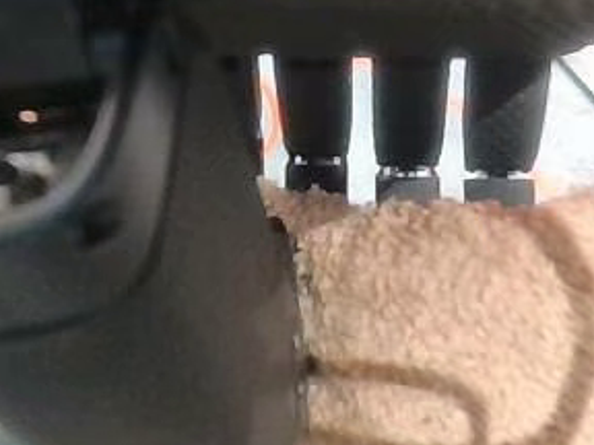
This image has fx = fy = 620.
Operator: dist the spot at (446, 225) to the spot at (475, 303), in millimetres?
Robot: 20 mm.
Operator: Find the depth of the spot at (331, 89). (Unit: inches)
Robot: 5.2 in.
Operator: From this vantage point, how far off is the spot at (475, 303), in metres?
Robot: 0.139 m.
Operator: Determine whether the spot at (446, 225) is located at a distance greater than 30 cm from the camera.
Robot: No.
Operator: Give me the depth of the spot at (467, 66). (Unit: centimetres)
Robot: 12.5 cm.
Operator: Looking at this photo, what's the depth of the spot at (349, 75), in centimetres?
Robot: 13.3 cm.
